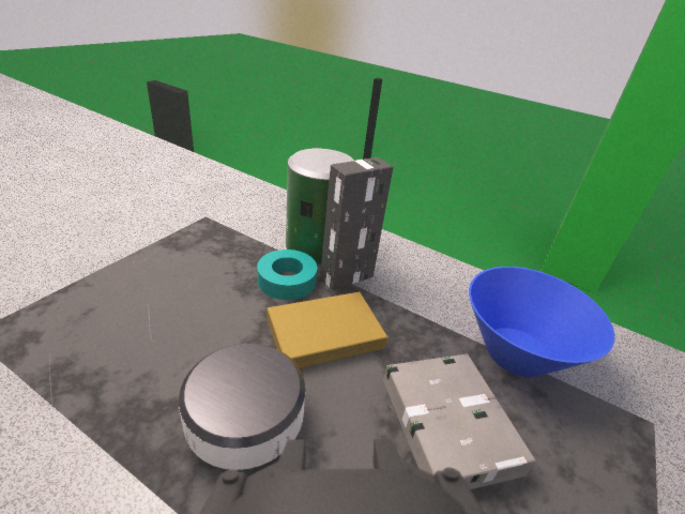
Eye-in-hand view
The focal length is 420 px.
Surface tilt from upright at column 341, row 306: 90 deg
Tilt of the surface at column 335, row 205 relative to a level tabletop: 90 deg
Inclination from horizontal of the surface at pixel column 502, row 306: 60 deg
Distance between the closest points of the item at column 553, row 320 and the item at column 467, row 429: 2.1 cm
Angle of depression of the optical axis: 35 deg
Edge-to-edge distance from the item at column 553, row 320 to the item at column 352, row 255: 10.2 cm
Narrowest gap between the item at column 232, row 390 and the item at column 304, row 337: 0.6 cm
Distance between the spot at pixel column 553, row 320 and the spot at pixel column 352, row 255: 20.1 cm
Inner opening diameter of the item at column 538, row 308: 11.5 cm
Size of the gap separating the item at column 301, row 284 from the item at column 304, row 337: 2.1 cm
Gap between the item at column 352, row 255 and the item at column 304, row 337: 2.4 cm
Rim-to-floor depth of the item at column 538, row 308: 5.2 cm
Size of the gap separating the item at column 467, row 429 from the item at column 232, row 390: 7.0 cm
